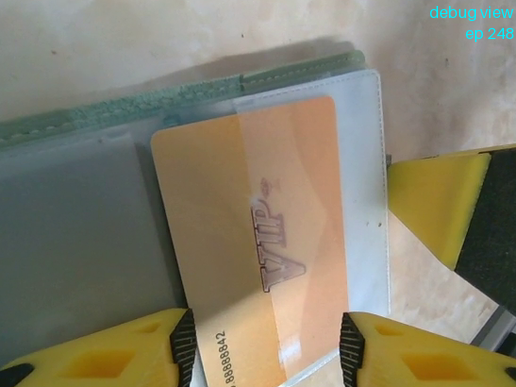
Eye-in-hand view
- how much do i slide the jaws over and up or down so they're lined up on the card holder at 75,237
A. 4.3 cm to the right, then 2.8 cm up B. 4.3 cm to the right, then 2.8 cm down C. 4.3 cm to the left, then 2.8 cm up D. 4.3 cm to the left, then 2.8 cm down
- C
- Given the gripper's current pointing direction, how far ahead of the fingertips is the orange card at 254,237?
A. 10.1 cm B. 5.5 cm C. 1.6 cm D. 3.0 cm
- C
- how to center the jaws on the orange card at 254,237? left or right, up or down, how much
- 0.4 cm to the left, then 1.7 cm up
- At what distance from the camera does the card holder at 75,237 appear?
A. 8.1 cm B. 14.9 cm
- A
